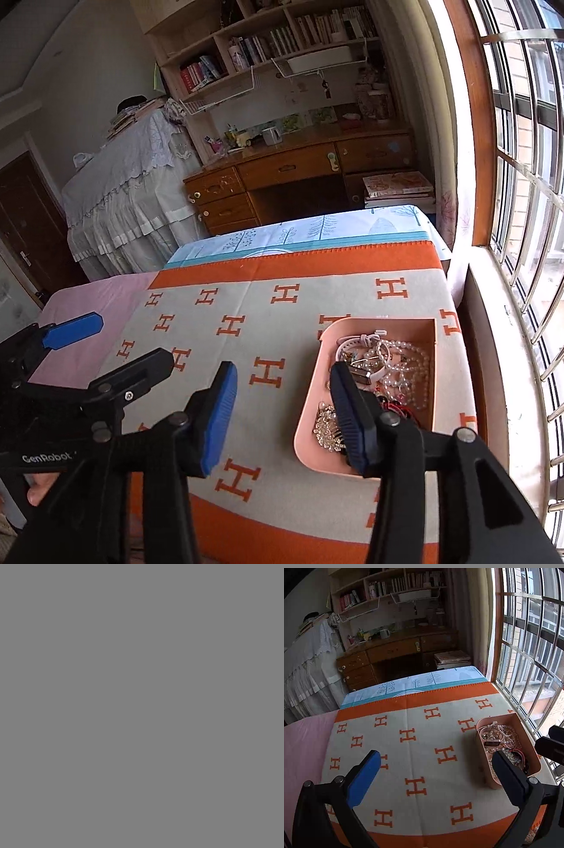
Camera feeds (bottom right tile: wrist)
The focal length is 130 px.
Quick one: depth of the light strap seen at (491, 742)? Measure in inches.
The light strap seen at (491, 742) sits about 11.0in away.
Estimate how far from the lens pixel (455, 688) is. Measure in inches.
Looks like 19.1in.
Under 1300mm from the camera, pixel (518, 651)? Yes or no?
Yes
